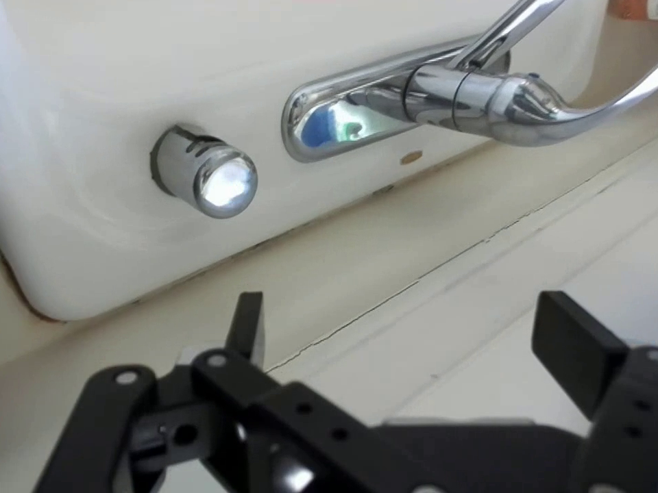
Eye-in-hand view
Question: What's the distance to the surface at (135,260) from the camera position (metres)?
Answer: About 0.325m.

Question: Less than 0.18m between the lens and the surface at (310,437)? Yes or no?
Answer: Yes.

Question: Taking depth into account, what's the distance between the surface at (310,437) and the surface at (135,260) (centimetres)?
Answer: About 27.4cm.

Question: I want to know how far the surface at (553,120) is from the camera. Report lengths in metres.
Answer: About 0.338m.

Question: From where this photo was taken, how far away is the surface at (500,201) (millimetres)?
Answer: About 513mm.

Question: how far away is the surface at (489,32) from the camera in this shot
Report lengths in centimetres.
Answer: About 37.7cm.

